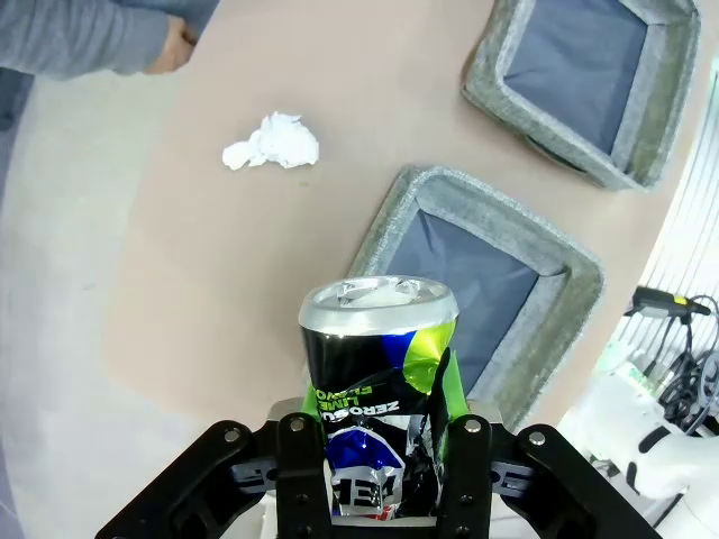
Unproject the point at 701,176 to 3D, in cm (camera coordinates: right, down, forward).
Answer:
(125.7, -36.6, 111.4)

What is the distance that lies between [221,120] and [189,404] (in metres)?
0.33

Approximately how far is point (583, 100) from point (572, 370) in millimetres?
326

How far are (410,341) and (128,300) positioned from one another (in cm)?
42.1

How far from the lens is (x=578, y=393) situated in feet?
1.55

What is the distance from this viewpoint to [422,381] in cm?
11.3

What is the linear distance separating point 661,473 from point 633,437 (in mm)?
94

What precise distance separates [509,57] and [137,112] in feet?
3.40

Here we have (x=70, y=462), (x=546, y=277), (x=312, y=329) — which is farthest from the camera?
(x=70, y=462)

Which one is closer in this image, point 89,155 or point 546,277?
point 546,277

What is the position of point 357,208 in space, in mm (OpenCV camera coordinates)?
(-7, -67, 406)

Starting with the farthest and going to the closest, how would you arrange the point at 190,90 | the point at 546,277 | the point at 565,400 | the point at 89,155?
the point at 89,155, the point at 565,400, the point at 546,277, the point at 190,90

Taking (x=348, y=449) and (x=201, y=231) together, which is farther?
(x=201, y=231)

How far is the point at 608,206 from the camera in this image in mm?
413

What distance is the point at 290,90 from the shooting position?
14.71 inches

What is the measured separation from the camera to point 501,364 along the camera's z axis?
0.45 meters

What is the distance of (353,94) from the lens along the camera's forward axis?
37.8 centimetres

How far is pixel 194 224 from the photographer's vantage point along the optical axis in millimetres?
402

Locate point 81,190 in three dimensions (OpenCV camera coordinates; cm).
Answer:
(-86.4, -25.9, 101.7)

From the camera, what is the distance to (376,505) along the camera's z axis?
11.1 cm

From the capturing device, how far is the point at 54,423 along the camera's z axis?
1220 millimetres

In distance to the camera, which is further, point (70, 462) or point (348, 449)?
point (70, 462)

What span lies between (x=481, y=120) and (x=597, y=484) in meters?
0.38
